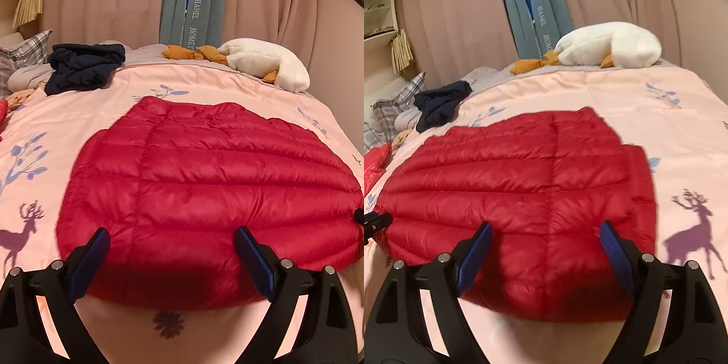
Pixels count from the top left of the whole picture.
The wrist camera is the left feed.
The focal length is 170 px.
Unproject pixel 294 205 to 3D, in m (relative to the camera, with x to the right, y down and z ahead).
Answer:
(0.090, 0.019, 0.116)

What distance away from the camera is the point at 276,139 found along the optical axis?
0.157 metres

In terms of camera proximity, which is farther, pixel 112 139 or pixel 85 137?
pixel 85 137

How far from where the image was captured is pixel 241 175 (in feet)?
0.419

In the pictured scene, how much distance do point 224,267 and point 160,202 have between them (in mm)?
62

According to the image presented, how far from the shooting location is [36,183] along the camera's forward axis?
0.186 meters

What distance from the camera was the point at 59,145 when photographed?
250mm

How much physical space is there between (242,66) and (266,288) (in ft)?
2.803

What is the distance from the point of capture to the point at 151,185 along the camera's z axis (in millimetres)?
124

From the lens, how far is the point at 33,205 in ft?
0.526

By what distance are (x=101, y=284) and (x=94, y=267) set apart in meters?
0.026

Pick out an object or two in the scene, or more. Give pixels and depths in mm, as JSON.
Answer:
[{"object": "pink duvet", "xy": [68, 123], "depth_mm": 306}]

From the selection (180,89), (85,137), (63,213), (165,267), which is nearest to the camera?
(165,267)

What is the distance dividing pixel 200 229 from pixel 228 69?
0.668 m

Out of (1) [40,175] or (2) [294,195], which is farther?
(1) [40,175]

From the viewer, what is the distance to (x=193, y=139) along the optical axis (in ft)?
0.496

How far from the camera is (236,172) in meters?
0.129

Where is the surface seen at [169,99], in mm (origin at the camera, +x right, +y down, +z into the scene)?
(-31, -214, 415)
